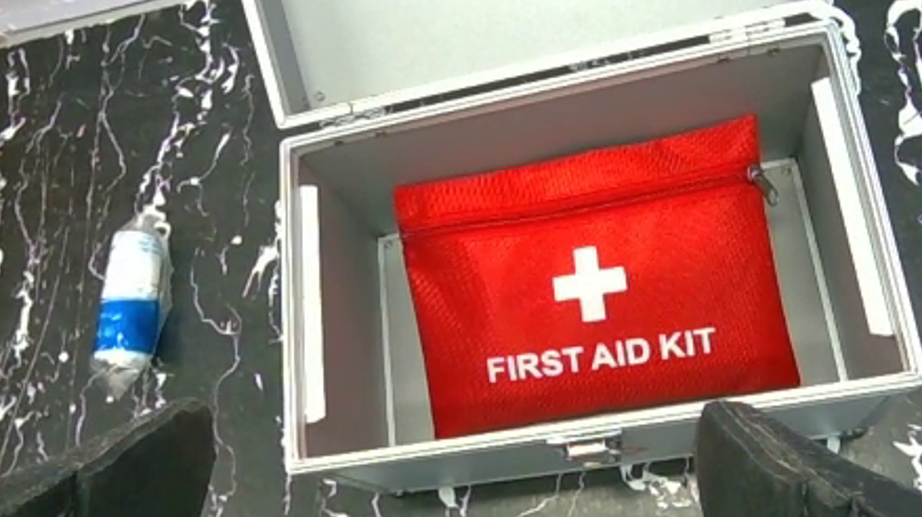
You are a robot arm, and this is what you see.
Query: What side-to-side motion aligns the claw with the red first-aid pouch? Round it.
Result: 6 cm right
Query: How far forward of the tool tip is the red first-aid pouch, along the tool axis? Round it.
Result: 19 cm
